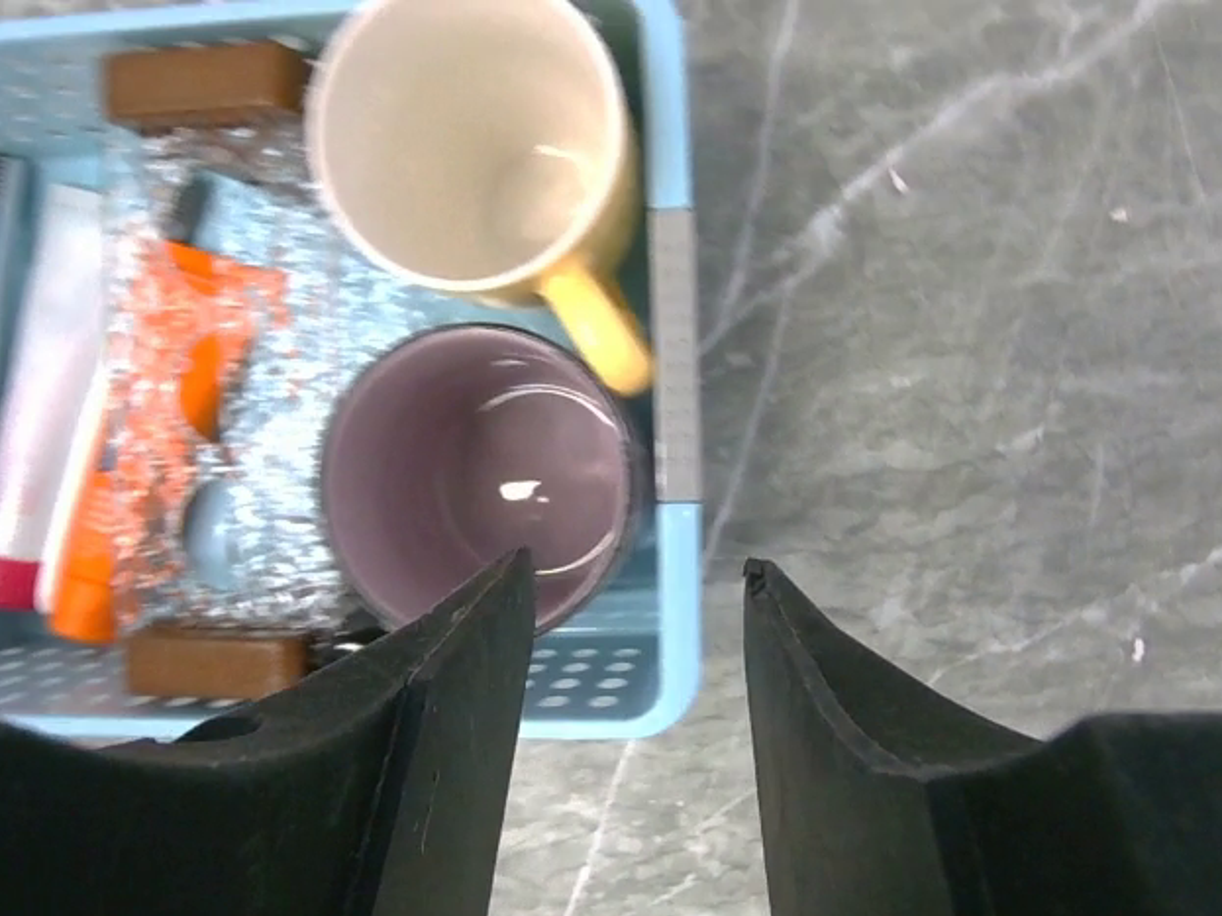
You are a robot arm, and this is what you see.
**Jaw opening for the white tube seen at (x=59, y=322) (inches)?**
1.2 inches

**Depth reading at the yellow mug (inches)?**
10.4 inches

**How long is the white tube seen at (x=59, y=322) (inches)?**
6.3 inches

